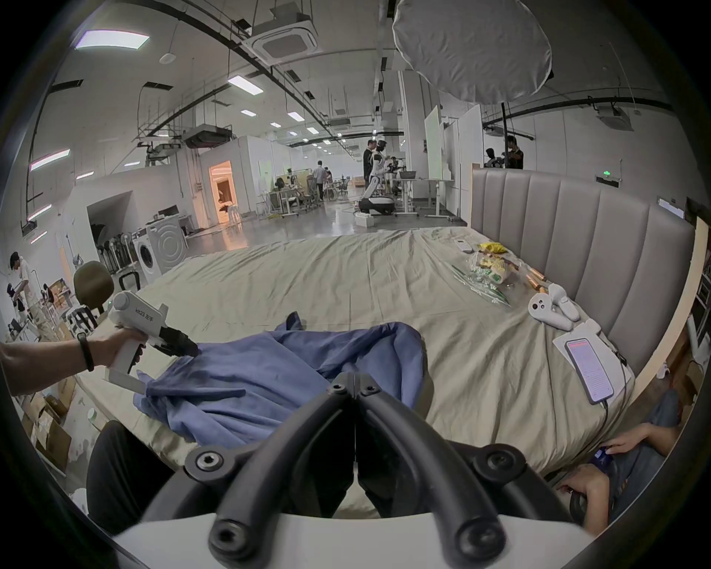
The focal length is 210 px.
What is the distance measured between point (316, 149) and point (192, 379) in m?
7.651

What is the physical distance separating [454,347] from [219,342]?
1.721 feet

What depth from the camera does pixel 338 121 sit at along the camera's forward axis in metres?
5.859

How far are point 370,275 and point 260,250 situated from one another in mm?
714

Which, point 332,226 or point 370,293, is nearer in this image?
point 370,293

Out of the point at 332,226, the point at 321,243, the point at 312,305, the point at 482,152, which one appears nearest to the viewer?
the point at 312,305

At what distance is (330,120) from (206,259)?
7.435m

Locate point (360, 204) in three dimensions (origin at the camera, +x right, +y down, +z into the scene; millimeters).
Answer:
(92, -1578, 3955)

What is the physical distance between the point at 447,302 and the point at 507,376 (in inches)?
9.67

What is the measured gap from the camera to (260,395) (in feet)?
0.989

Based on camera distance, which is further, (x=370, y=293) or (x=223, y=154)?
(x=223, y=154)

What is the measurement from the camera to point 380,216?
3922 mm

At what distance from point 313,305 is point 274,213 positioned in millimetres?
6268

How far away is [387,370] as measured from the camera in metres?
0.326

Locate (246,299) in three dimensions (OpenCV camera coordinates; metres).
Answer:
(-0.343, 0.046, 0.599)

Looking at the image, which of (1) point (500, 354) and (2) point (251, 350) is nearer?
(1) point (500, 354)

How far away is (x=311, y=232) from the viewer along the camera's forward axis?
11.348 ft

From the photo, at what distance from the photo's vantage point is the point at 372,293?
0.570 m

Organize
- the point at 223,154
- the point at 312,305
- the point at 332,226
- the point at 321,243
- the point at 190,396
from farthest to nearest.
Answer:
the point at 223,154 → the point at 332,226 → the point at 321,243 → the point at 312,305 → the point at 190,396

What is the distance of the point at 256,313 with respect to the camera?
1.731 feet

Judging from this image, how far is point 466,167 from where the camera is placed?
8.318 ft

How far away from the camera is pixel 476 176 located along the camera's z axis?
2.956 ft

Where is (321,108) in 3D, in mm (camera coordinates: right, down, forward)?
(-1210, -6232, 5656)
